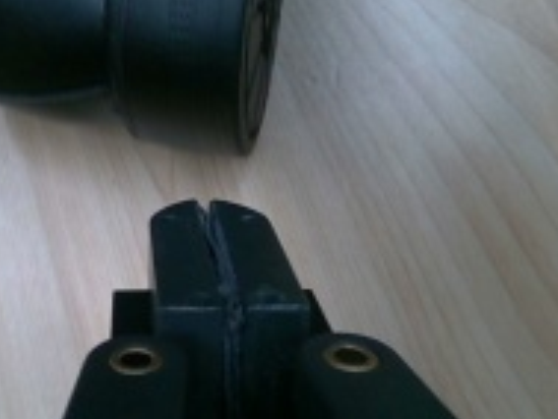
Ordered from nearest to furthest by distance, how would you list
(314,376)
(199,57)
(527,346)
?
1. (314,376)
2. (199,57)
3. (527,346)

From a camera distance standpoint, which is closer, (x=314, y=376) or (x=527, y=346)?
(x=314, y=376)

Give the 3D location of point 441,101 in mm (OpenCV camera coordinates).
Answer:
(49, -34, 215)

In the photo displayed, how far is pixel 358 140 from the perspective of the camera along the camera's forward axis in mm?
211

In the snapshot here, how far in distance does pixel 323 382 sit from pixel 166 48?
0.10 m

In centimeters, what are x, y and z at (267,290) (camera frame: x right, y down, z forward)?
(-0.2, 1.0, 8.1)

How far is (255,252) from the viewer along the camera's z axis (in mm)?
91

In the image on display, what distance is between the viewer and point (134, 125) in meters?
0.17

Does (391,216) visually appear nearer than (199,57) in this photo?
No

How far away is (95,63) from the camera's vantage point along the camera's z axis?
154 mm

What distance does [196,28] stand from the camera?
14.3cm

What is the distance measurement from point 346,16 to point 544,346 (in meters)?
0.12

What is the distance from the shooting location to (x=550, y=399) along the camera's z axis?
0.631ft

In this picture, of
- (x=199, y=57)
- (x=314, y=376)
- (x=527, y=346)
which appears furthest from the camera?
(x=527, y=346)

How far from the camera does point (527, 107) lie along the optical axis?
215 mm

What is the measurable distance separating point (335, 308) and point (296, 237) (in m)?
0.02

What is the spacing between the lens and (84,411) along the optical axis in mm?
61

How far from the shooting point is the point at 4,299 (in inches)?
7.62

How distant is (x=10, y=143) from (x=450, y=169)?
143mm

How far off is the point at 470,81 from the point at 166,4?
11.3 centimetres

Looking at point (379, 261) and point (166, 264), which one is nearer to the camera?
point (166, 264)

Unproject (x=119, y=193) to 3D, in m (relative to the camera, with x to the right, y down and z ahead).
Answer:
(-0.052, -0.005, 0.204)

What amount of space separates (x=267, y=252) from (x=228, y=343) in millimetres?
16
